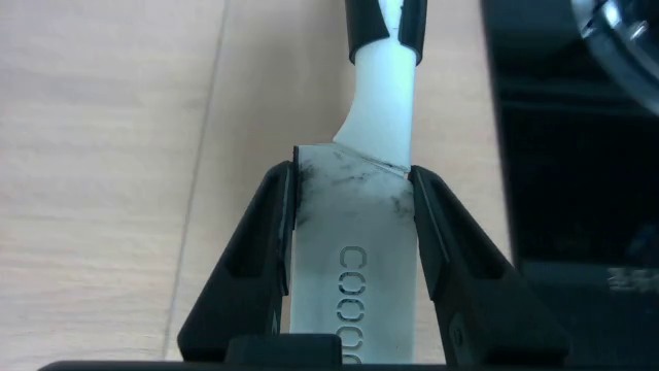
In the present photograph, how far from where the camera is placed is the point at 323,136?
0.223m

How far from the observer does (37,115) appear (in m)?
0.225

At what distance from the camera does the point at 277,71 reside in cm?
24.1

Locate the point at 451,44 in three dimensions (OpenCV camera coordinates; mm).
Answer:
(93, -105, 251)

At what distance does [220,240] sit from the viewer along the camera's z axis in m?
0.199

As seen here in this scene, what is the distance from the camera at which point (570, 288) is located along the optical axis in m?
0.195

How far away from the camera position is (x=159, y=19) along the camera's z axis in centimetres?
25.6

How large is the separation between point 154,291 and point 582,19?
350 millimetres

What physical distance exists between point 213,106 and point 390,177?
153mm

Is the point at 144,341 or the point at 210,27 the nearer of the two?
the point at 144,341

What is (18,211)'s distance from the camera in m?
0.202

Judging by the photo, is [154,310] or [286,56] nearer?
[154,310]

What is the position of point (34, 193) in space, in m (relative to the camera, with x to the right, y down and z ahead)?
(-0.180, 0.005, 0.207)

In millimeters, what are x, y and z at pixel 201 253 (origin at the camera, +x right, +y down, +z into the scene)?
(-73, 40, 196)

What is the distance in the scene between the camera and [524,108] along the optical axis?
0.766 ft

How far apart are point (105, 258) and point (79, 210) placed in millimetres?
36

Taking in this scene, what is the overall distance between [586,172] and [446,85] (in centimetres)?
10.8

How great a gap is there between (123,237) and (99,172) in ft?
0.155

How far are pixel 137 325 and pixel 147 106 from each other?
0.139 metres

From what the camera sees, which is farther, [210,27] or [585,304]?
[210,27]

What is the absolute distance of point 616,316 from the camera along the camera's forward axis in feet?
0.625
